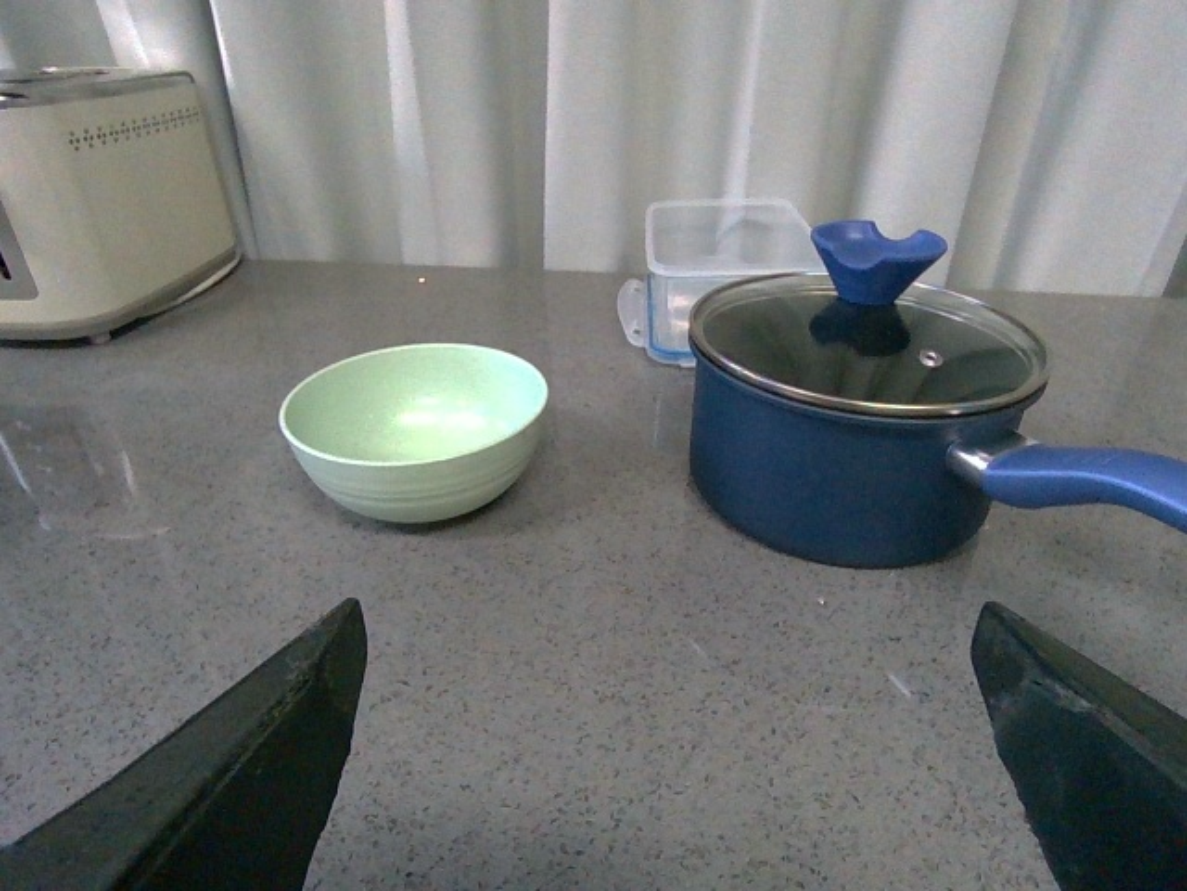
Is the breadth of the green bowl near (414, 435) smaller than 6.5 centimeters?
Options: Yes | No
No
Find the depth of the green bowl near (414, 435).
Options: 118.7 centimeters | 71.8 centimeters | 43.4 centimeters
43.4 centimeters
